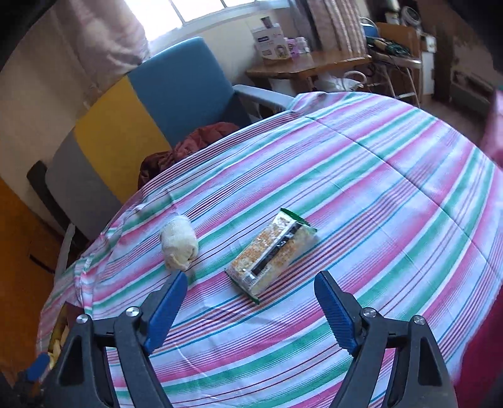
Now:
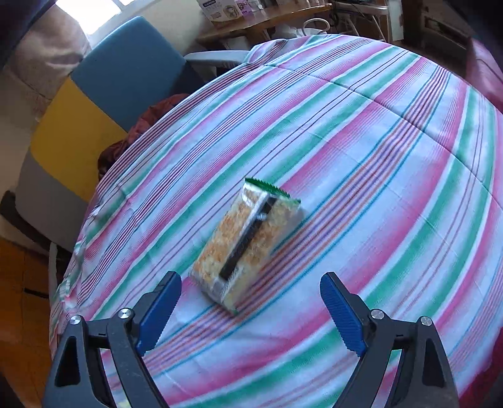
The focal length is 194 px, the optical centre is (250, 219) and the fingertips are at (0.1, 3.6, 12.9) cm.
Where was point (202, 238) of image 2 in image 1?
[239, 246]
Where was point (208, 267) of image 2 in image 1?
[243, 265]
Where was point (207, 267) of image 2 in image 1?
[242, 265]
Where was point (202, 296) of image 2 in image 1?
[231, 287]
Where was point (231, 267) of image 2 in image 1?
[261, 266]
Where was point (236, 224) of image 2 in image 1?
[270, 238]
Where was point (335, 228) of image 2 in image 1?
[338, 252]
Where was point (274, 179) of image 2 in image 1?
[301, 213]
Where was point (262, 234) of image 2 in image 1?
[287, 247]
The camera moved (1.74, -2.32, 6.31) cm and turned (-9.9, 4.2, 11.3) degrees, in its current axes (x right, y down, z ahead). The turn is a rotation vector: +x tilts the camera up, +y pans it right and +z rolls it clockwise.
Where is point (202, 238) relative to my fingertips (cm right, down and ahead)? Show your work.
In image 1: (239, 246)
Lens distortion: small
Without the rotation = (239, 246) rotated by (9.9, -4.2, -11.3) degrees = (227, 216)
Parallax in x = 227 - 202 = 25 px
Pixels from centre = 227 - 250 = -23 px
Depth = (focal length * move right - pixels from centre * move ahead) / parallax = (194 * 1.74 - (-23) * 6.31) / 25 = (337.56 - (-145.13)) / 25 = 482.69 / 25 = 19.3 cm
Right of the camera ~ -4.9 cm
Down from the camera ~ 2.0 cm
From the fingertips = (right, down, depth) - fingertips = (-4.9, 2.0, 19.3) - (0.1, 3.6, 12.9) = (-5.0, -1.6, 6.4) cm
If I closed now, would that point be between the fingertips? no
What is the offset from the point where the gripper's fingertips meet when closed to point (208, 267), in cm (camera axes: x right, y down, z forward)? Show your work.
In image 1: (243, 265)
Lens distortion: small
Without the rotation = (243, 265) rotated by (9.9, -4.2, -11.3) degrees = (235, 233)
Parallax in y = 233 - 267 = -34 px
Pixels from centre = 233 - 219 = 14 px
Depth = (focal length * move down - pixels from centre * move ahead) / parallax = (194 * (-2.32) - 14 * 6.31) / (-34) = (-450.08 - 88.34) / (-34) = -538.42 / (-34) = 15.8 cm
Right of the camera ~ -3.6 cm
Down from the camera ~ 4.1 cm
From the fingertips = (right, down, depth) - fingertips = (-3.6, 4.1, 15.8) - (0.1, 3.6, 12.9) = (-3.7, 0.5, 2.9) cm
If I closed now, would that point be between the fingertips? no
